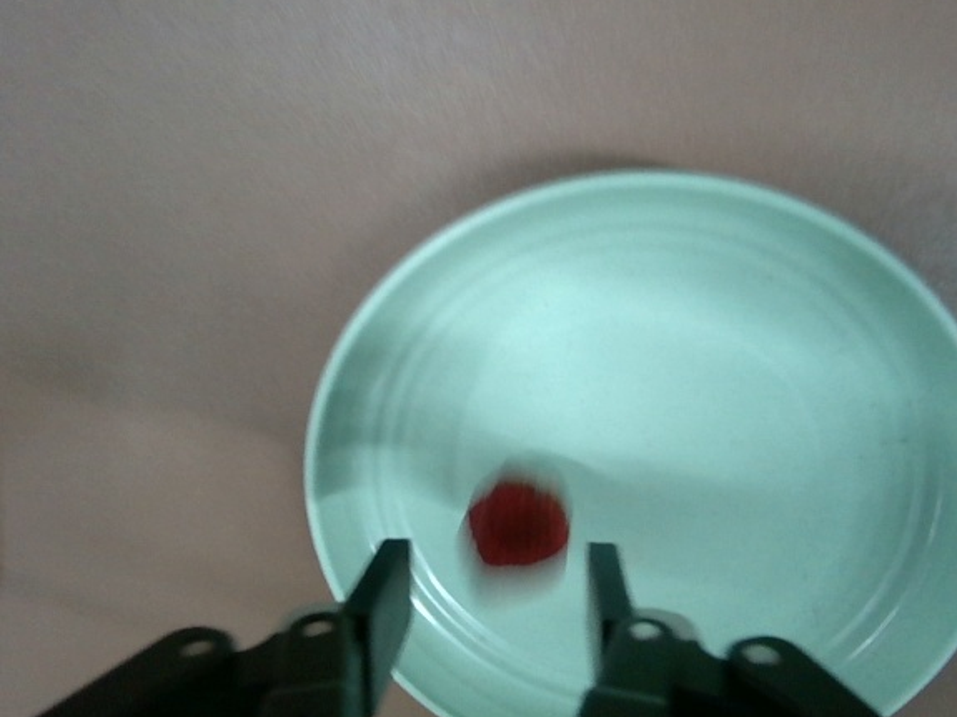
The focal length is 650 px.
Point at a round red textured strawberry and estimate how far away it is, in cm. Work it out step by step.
Pixel: (520, 524)
Opposite edges: (475, 543), (558, 501)
Span in the image = sqrt((558 - 475)^2 + (543 - 501)^2) = 93 px
Actual span: about 3.0 cm
Distance from the camera = focal length * actual span / span in the image = 650 * 3.0 / 93 = 21.0 cm
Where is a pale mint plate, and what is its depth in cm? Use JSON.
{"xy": [759, 411], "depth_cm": 19.2}
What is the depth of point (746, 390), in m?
0.191
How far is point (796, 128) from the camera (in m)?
0.174
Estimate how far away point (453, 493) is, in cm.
21.3
